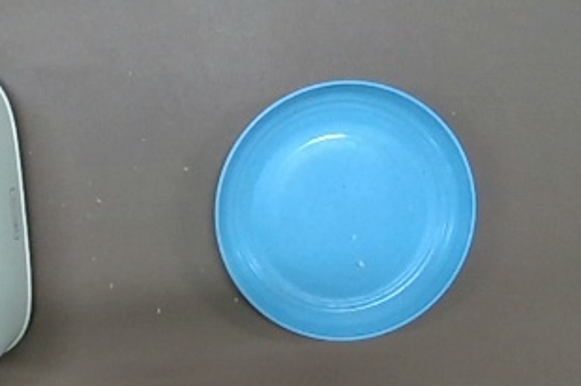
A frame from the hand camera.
Q: Teleop here, how wide is the blue plate near column 343, row 216 so I can set the jaws? Roughly is fine.
A: The blue plate near column 343, row 216: about 8 inches.
Q: Please tell me the depth of the blue plate near column 343, row 216 as seen from the camera. Roughly is fine.
A: Roughly 22 inches from the viewpoint.
